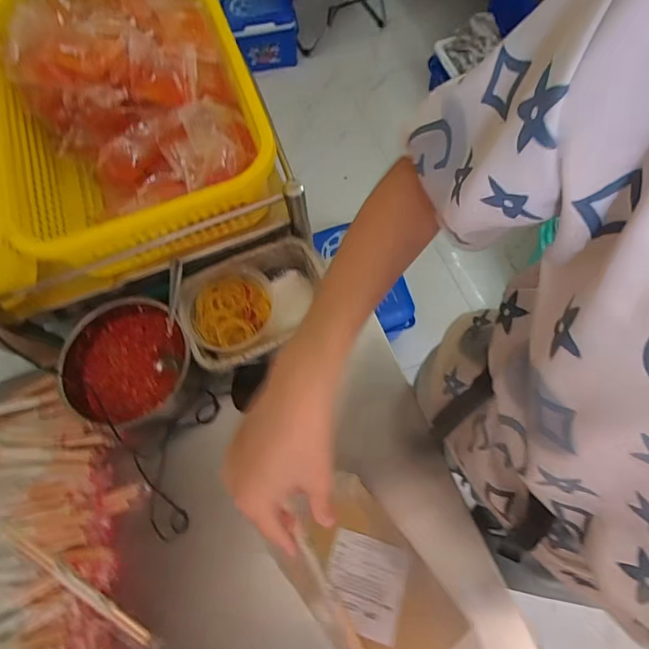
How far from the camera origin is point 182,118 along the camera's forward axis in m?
0.504

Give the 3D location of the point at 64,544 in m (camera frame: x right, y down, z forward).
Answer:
(-0.282, 0.239, 0.484)

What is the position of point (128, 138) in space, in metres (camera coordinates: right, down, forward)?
(-0.242, -0.230, 0.542)

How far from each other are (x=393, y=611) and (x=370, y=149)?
5.937 ft

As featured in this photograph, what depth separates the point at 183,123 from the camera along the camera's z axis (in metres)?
0.503

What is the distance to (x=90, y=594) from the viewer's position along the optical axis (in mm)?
456

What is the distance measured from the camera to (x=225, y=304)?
1.850ft

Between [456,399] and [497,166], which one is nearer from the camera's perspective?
[497,166]

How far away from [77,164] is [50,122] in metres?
0.056

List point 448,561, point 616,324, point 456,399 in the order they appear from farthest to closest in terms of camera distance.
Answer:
point 448,561
point 456,399
point 616,324

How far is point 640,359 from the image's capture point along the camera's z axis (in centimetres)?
17.5

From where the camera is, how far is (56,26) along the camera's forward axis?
55.6 cm

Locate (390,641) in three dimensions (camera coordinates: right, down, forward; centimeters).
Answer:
(6.4, 30.2, 42.1)

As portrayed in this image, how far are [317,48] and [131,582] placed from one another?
194.8cm

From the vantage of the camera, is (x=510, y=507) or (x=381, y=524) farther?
(x=381, y=524)

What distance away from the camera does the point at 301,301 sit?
1.886 ft

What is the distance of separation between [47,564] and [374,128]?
73.19 inches

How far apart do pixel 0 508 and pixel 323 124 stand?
5.626 ft

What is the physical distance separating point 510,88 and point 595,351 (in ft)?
0.437

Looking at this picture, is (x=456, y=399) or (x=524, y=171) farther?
(x=456, y=399)

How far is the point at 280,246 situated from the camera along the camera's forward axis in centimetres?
57.3

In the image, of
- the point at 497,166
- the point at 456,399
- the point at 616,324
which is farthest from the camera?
the point at 456,399

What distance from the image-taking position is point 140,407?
1.839ft
